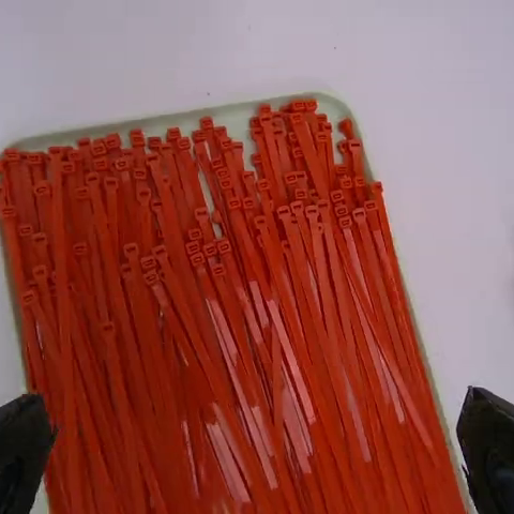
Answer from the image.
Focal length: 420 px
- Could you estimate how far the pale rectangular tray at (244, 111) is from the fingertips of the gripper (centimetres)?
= 26.3
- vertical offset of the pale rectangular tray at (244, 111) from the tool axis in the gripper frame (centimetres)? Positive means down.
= -3.5
